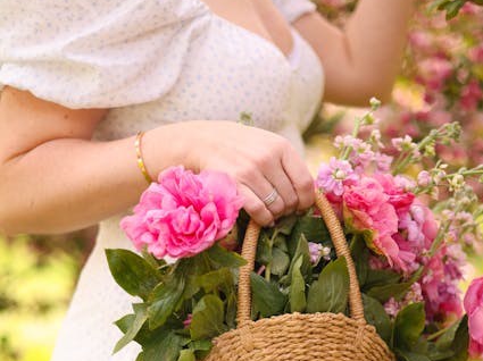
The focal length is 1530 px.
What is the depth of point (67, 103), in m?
1.740
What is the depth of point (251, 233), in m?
1.618
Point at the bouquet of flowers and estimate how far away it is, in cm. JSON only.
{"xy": [305, 265], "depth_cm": 162.3}
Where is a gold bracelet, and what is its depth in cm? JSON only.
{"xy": [140, 157], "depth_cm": 170.5}
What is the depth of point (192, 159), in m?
1.664
